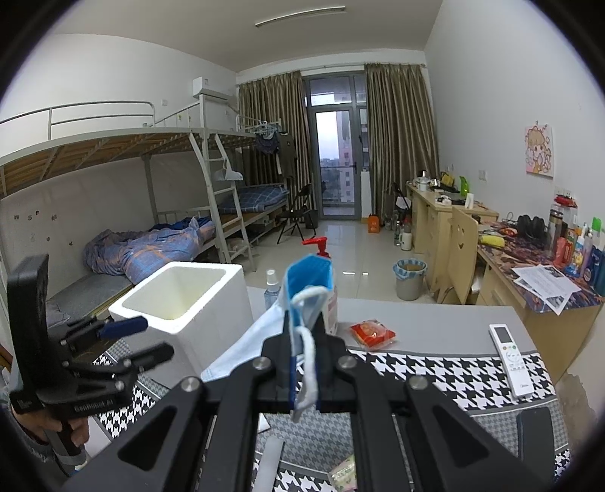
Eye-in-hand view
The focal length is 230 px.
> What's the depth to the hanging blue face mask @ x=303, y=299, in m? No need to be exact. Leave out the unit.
0.1
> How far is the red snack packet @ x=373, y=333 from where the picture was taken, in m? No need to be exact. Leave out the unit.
0.4
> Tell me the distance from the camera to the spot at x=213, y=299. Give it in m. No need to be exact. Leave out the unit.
0.3
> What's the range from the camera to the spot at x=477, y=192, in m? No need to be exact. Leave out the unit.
1.7
